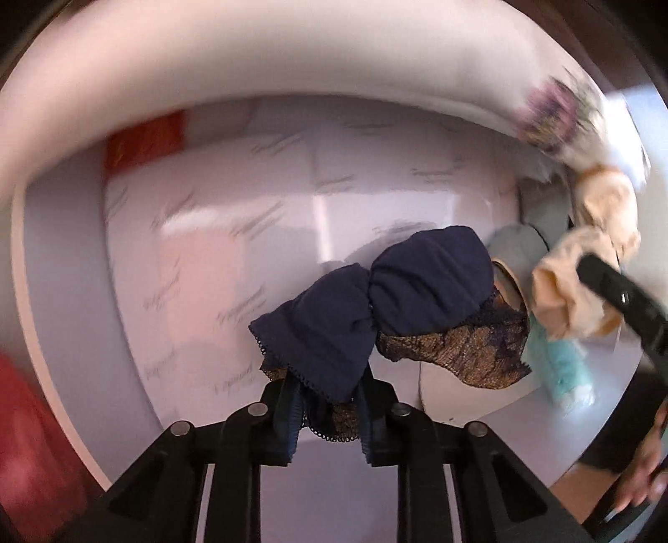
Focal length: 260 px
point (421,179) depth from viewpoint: 0.13 m
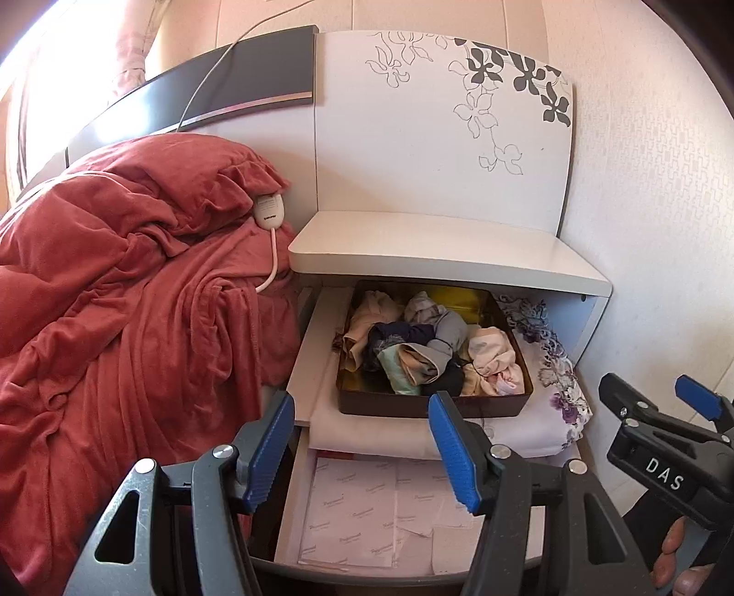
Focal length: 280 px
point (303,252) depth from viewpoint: 0.37 m
